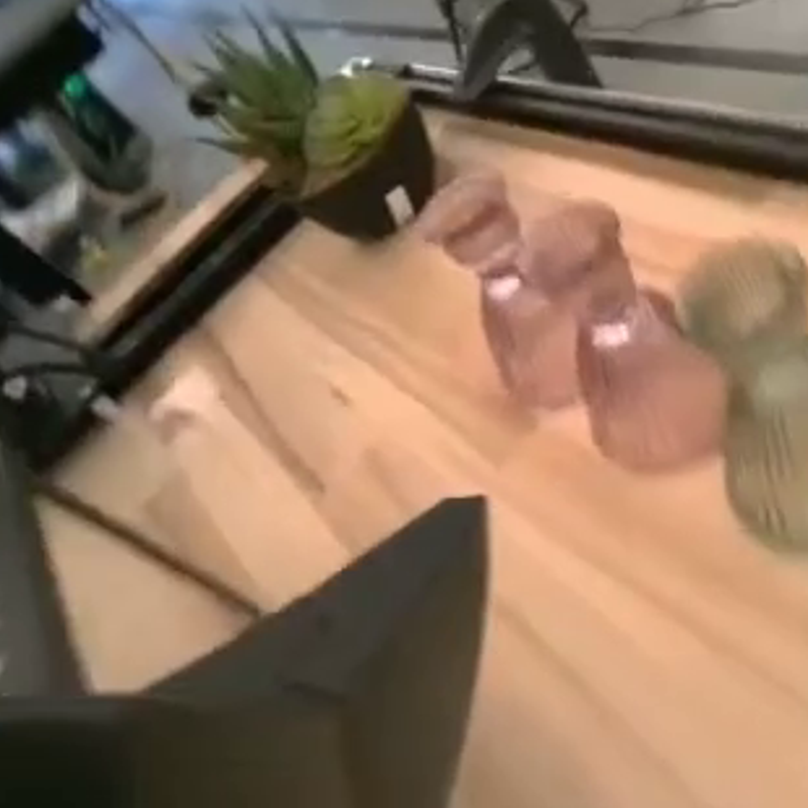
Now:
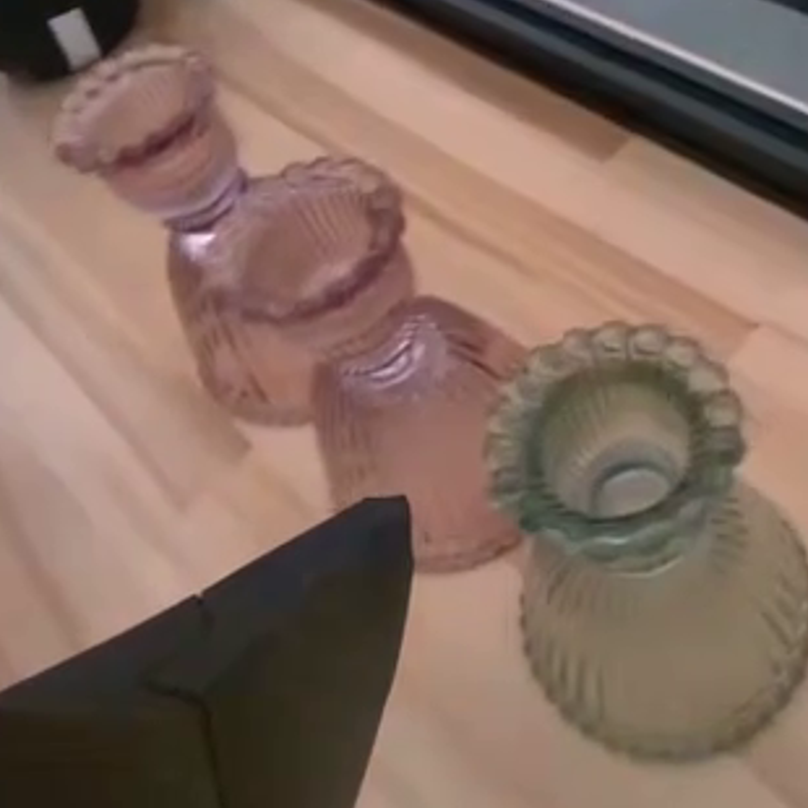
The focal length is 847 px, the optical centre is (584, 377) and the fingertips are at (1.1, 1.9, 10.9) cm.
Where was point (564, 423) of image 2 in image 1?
[717, 304]
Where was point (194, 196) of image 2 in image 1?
[496, 254]
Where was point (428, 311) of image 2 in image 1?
[642, 295]
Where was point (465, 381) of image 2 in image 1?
[667, 337]
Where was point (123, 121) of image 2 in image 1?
[455, 217]
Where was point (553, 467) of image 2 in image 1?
[716, 334]
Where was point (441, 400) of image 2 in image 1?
[654, 347]
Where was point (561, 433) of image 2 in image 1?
[716, 309]
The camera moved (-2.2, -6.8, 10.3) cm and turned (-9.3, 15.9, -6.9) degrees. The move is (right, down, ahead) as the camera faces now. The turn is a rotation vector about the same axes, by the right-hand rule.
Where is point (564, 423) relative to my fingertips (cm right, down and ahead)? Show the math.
Same point in image 1: (717, 304)
Lens distortion: small
Without the rotation = (717, 304) rotated by (9.3, -15.9, 6.9) degrees = (497, 165)
Shift in y = 165 − 423 = -258 px
Pixels from centre = 165 − 377 = -212 px
Depth = (focal length × move down − pixels from centre × move ahead) / shift = (847 × (-6.8) − (-212) × 10.3) / (-258) = (-5759.6 − (-2183.6)) / (-258) = -3576 / (-258) = 13.9 cm
Right of the camera = (x − centre x) × depth / focal length = (564 − 584) × 13.9 / 847 = -0.3 cm
Down from the camera = (y − centre y) × depth / focal length = (423 − 377) × 13.9 / 847 = 0.8 cm
From the fingertips = (right, down, depth) − fingertips = (-0.3, 0.8, 13.9) − (1.1, 1.9, 10.9) = (-1.4, -1.1, 3.0) cm
If I closed now, would that point be between the fingertips? no
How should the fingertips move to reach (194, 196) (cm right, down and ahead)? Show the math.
Same point in image 1: (496, 254)
Lens distortion: small
Without the rotation = (496, 254) rotated by (9.3, -15.9, 6.9) degrees = (262, 68)
Shift in y = 68 − 196 = -128 px
Pixels from centre = 68 − 377 = -309 px
Depth = (focal length × move down − pixels from centre × move ahead) / shift = (847 × (-6.8) − (-309) × 10.3) / (-128) = (-5759.6 − (-3182.7)) / (-128) = -2576.9 / (-128) = 20.1 cm
Right of the camera = (x − centre x) × depth / focal length = (194 − 584) × 20.1 / 847 = -9.3 cm
Down from the camera = (y − centre y) × depth / focal length = (196 − 377) × 20.1 / 847 = -4.3 cm
From the fingertips = (right, down, depth) − fingertips = (-9.3, -4.3, 20.1) − (1.1, 1.9, 10.9) = (-10.4, -6.2, 9.2) cm
If I closed now, would that point be between the fingertips? no
